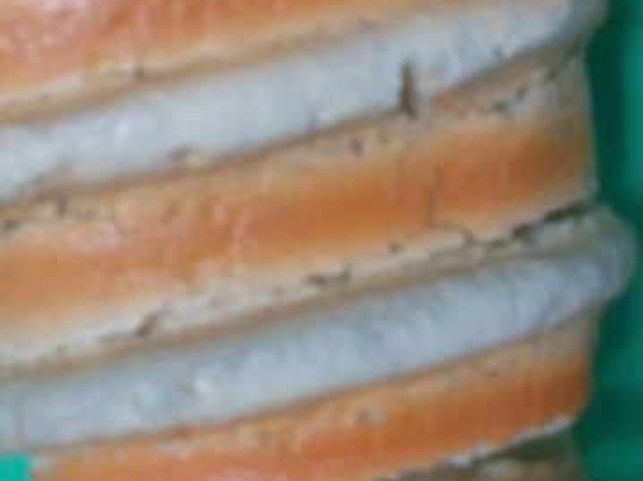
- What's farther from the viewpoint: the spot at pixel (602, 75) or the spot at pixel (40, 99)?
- the spot at pixel (602, 75)
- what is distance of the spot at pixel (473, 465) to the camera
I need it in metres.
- 0.084 m
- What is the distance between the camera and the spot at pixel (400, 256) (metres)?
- 0.080 m
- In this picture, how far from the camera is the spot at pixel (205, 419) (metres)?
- 0.076 m
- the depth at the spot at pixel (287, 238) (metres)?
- 0.078 m
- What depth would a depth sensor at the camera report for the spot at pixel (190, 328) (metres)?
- 0.078 m
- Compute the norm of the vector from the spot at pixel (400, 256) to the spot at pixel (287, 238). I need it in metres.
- 0.009 m
